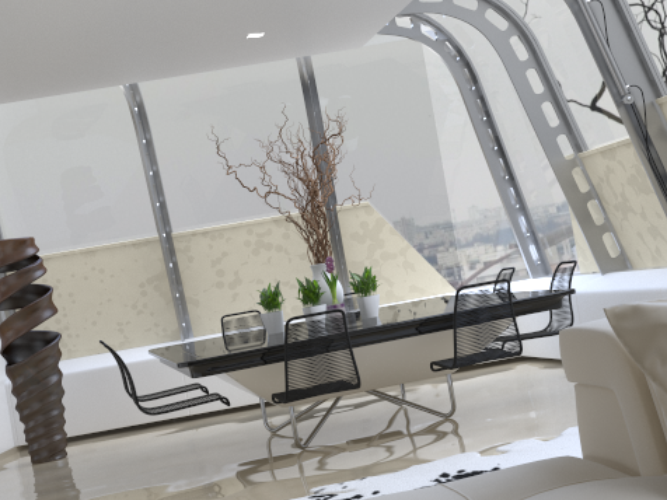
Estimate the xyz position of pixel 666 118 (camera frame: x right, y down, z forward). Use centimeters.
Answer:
(229, -91, 836)

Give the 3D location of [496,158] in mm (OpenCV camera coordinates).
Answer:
(1528, -855, 11563)

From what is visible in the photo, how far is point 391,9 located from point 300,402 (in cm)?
287

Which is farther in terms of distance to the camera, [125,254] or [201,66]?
[125,254]

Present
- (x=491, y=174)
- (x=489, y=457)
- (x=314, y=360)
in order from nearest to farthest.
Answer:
(x=489, y=457), (x=314, y=360), (x=491, y=174)

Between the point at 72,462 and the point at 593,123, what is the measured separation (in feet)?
15.9

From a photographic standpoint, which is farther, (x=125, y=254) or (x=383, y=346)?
(x=125, y=254)

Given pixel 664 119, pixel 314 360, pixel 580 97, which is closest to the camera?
pixel 314 360

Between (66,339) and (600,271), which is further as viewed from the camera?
(66,339)

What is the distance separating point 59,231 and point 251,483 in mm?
5237

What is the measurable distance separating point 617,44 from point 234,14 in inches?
102

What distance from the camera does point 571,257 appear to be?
11275 millimetres

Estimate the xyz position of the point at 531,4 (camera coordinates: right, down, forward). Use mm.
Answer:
(1538, -1912, 9533)

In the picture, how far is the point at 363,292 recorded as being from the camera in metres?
8.77

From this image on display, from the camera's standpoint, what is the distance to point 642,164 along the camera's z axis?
8462mm

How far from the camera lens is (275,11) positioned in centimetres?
838

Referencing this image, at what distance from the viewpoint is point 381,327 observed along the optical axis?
7449 millimetres

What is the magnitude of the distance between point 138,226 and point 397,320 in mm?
4707

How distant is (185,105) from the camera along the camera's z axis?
37.8ft

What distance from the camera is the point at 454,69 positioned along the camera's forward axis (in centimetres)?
1123

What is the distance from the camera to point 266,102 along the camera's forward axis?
11.5m

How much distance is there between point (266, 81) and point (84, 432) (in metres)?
3.57

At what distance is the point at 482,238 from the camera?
11913 millimetres
